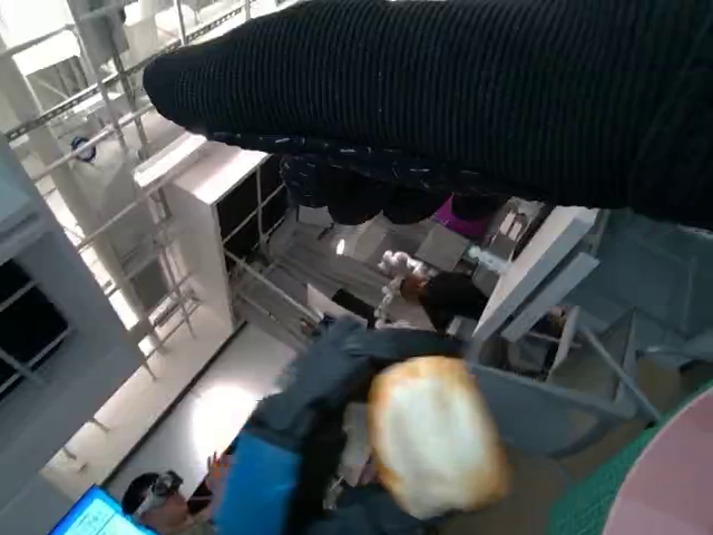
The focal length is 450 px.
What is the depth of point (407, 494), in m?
0.15
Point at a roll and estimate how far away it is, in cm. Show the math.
Location: (435, 447)
Edges: (406, 360), (454, 509)
Size in pixels = sqrt((454 - 406)^2 + (509 - 360)^2) = 157 px
True size ≈ 5.2 cm
Depth = focal length * true size / size in pixels = 450 * 5.2 / 157 = 14.9 cm
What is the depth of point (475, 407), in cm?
16.0
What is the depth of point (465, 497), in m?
0.15
